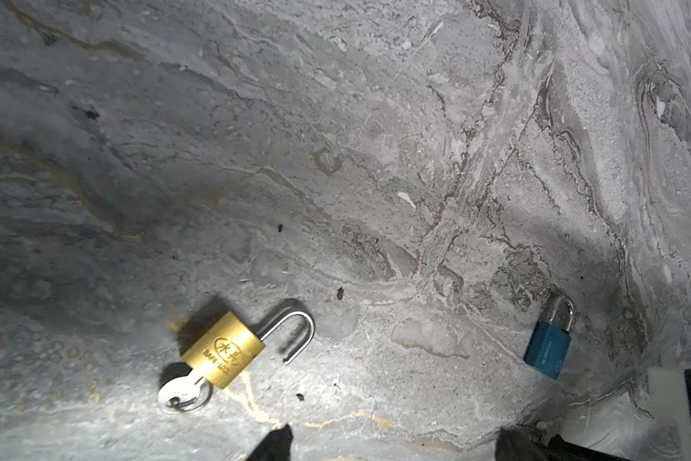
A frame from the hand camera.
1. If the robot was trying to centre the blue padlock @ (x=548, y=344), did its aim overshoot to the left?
yes
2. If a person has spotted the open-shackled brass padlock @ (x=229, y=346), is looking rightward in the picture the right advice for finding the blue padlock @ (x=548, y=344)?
yes
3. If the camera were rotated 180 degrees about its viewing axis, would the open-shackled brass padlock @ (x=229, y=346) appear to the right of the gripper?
yes
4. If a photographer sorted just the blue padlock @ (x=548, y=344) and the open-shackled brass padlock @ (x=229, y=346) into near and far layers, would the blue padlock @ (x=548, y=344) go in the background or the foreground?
the background
